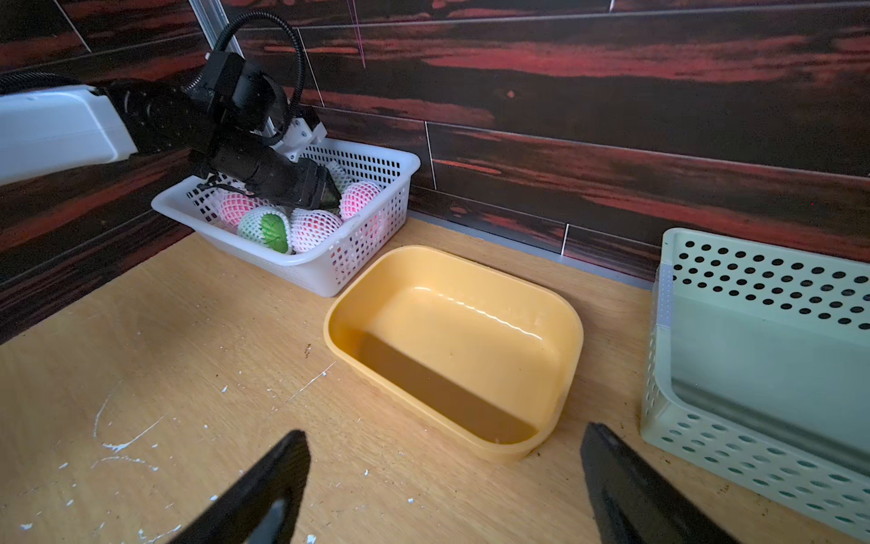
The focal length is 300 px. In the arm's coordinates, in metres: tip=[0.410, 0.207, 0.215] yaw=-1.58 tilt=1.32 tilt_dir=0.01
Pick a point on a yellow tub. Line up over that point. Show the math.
Yellow tub: pixel (569, 338)
Where the gripper would land: below the picture
Error right in the picture ≈ 0.113 m
Error up in the picture ≈ 0.145 m
Picture right, in the arm's axes = (cos(yaw), sin(yaw)) = (cos(-1.58), sin(-1.58)) = (-0.009, -1.000)
Picture up, in the arm's axes = (-sin(yaw), cos(yaw)) = (1.000, -0.009)
Move = error right * picture right + error up * picture up = 0.113 * (-0.009, -1.000) + 0.145 * (1.000, -0.009) = (0.144, -0.114) m
New position = tip + move = (0.410, 0.207) + (0.144, -0.114) = (0.554, 0.093) m
Length of the move = sqrt(0.144^2 + (-0.114)^2) = 0.184 m
Already lined up (within 0.02 m)? 0.184 >= 0.02, so no
